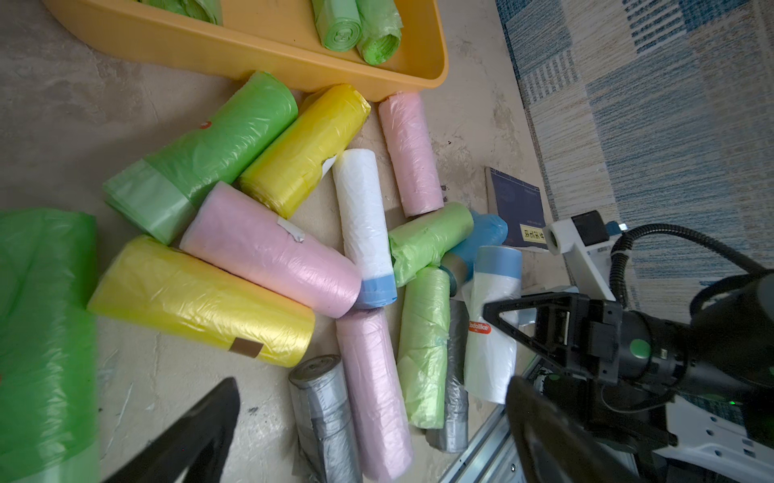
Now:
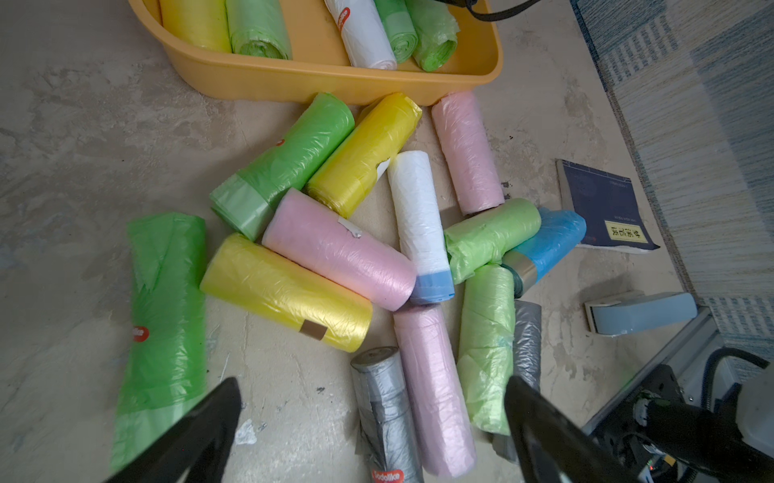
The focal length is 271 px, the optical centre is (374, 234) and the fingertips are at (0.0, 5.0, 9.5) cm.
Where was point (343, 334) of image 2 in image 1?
[281, 350]
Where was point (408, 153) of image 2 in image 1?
[355, 151]
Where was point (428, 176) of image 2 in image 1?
[375, 177]
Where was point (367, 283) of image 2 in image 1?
[310, 291]
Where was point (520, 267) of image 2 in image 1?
[454, 269]
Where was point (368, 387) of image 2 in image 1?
[309, 404]
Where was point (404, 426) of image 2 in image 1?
[346, 439]
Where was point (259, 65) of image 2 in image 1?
[178, 25]
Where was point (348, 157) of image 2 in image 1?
[291, 151]
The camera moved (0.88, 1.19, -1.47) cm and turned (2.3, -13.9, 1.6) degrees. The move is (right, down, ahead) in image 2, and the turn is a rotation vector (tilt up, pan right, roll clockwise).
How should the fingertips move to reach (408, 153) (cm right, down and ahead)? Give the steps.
Same point in image 1: (355, 151)
Lens distortion: small
Without the rotation = (355, 151) rotated by (-2.3, 13.9, -1.6) degrees = (419, 162)
Parallax in x = 419 - 408 = 11 px
Pixels from centre = 419 - 374 = 45 px
Depth = (focal length * move right - pixels from centre * move ahead) / parallax = (271 * 0.88 - 45 * (-1.47)) / 11 = (238.48 - (-66.15)) / 11 = 304.63 / 11 = 27.7 cm
Right of the camera ~ 3.5 cm
Down from the camera ~ -7.7 cm
From the fingertips = (right, down, depth) - fingertips = (3.5, -7.7, 27.7) - (0.0, 5.0, 9.5) = (3.5, -12.7, 18.2) cm
Between the fingers? no
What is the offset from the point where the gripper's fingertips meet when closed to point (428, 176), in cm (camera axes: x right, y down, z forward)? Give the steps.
Same point in image 1: (375, 177)
Lens distortion: small
Without the rotation = (375, 177) rotated by (-2.3, 13.9, -1.6) degrees = (440, 186)
Parallax in x = 440 - 428 = 12 px
Pixels from centre = 440 - 374 = 66 px
Depth = (focal length * move right - pixels from centre * move ahead) / parallax = (271 * 0.88 - 66 * (-1.47)) / 12 = (238.48 - (-97.02)) / 12 = 335.5 / 12 = 28.0 cm
Right of the camera ~ 5.6 cm
Down from the camera ~ -5.6 cm
From the fingertips = (right, down, depth) - fingertips = (5.6, -5.6, 28.0) - (0.0, 5.0, 9.5) = (5.6, -10.6, 18.5) cm
Between the fingers? no
